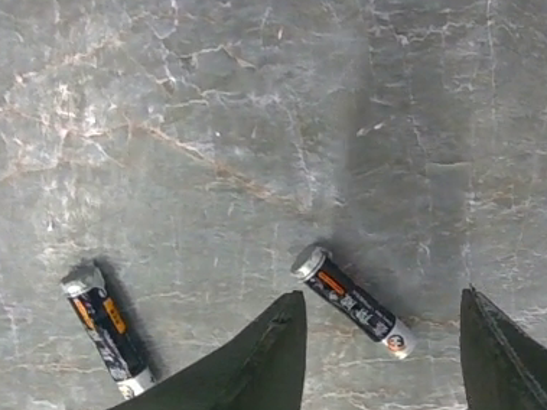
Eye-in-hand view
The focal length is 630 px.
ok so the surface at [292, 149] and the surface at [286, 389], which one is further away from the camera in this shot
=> surface at [292, 149]
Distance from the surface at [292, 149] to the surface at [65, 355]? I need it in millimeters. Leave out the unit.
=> 90
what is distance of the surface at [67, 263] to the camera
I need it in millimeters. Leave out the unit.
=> 183
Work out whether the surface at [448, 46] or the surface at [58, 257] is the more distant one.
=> surface at [58, 257]
